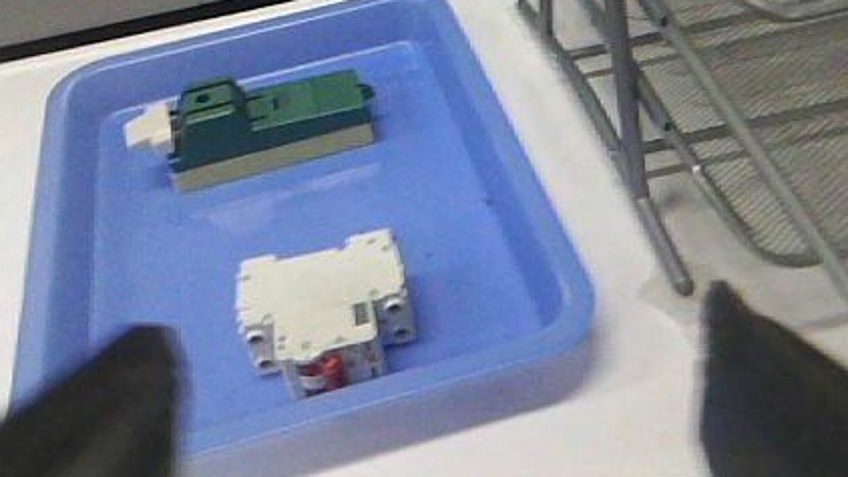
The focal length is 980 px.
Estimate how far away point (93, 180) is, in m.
0.589
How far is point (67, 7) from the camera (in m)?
0.711
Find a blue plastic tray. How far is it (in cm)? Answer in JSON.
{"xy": [127, 250], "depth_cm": 54.4}
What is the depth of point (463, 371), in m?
0.411
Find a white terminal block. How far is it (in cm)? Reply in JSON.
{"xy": [332, 304], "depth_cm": 43.6}
